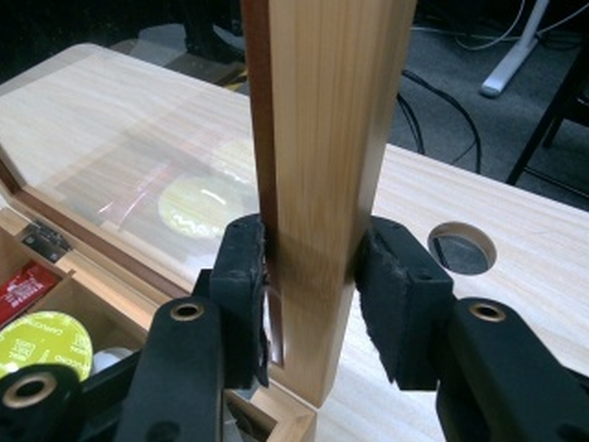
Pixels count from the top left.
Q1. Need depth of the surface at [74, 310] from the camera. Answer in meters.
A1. 0.223

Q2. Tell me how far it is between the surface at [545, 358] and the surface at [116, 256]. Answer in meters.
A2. 0.200

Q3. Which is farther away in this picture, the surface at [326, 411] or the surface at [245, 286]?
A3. surface at [326, 411]

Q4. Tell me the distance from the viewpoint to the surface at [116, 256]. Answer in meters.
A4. 0.210

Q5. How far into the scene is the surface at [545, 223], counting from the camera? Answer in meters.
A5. 0.324

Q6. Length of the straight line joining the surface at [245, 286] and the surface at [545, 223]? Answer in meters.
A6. 0.328

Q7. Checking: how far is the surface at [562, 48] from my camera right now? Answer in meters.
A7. 1.655

